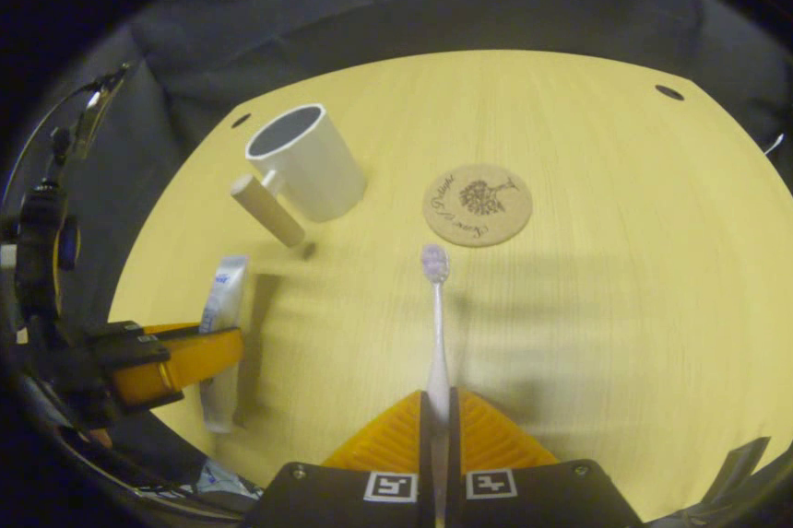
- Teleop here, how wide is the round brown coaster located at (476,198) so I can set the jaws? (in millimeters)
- approximately 91 millimeters
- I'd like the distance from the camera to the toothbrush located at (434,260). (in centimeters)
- approximately 16.2 centimeters
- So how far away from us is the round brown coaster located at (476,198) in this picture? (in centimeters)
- approximately 24.1 centimeters
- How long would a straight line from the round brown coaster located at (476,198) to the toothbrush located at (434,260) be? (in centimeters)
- approximately 10.8 centimeters
